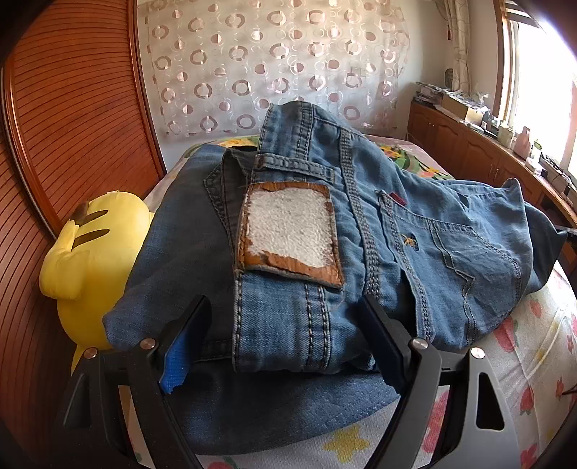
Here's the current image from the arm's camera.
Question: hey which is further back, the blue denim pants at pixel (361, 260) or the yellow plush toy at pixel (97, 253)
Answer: The yellow plush toy

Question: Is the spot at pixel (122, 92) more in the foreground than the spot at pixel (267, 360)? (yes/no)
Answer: No

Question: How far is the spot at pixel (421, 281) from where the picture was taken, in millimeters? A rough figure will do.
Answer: 129 millimeters

